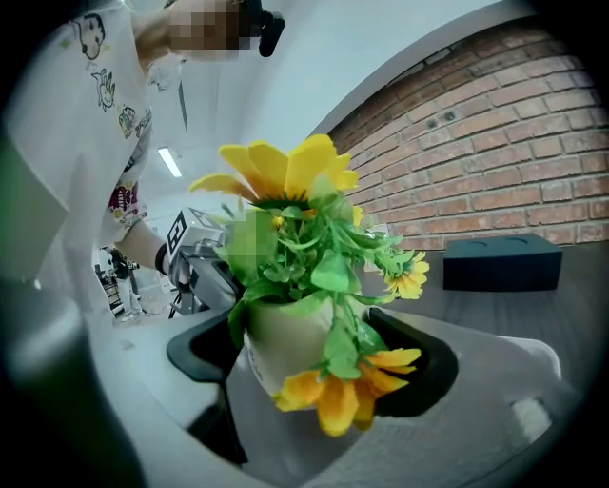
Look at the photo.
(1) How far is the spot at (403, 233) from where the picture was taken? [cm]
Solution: 51.0 cm.
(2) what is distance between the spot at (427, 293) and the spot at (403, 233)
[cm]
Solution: 34.6 cm.
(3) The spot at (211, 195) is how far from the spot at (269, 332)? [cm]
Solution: 429.8 cm.
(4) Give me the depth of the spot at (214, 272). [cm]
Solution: 14.4 cm.
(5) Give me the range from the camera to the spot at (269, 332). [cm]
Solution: 6.3 cm.
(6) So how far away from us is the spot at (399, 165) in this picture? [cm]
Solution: 46.0 cm.
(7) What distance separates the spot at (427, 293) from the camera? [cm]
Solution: 22.8 cm.
